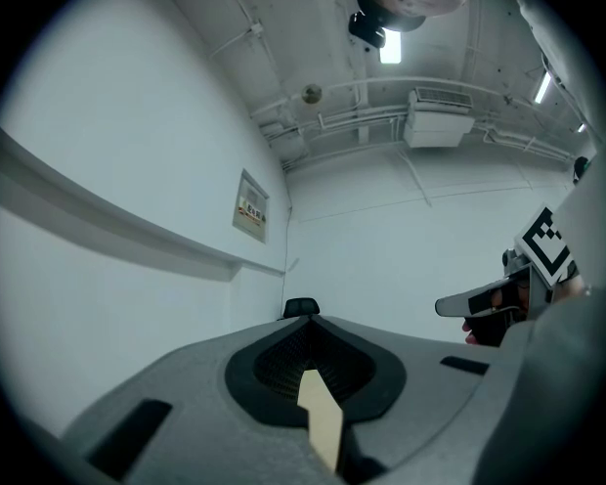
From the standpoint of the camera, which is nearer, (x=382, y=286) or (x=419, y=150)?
(x=382, y=286)

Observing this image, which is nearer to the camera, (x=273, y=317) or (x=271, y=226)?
(x=273, y=317)

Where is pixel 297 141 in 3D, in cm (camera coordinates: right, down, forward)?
(-7.3, -133.8, 172.9)

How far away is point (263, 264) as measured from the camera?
1.209m

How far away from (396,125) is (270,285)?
2.578 meters

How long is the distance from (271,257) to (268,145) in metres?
1.454

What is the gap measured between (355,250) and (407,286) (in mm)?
653

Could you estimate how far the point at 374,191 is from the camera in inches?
67.03

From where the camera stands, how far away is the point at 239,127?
111.3 cm

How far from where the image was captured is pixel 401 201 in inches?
61.20

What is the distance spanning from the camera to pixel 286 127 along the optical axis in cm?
154.7

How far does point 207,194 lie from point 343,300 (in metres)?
1.458

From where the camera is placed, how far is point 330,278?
5.009 feet

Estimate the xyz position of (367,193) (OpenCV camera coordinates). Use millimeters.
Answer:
(805, -624, 1725)

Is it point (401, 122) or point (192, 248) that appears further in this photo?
point (401, 122)

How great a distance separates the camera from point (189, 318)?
2.098ft

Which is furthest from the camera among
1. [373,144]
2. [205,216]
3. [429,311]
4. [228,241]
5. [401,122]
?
[373,144]

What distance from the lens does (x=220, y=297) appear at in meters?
0.901

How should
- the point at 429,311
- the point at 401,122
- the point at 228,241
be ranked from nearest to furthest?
the point at 228,241 → the point at 429,311 → the point at 401,122

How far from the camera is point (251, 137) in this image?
1.306 metres

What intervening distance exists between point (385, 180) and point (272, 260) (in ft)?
5.639

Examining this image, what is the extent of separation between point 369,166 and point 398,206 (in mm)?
727

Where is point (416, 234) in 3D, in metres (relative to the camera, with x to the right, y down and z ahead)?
(1.248, -0.092, 1.386)
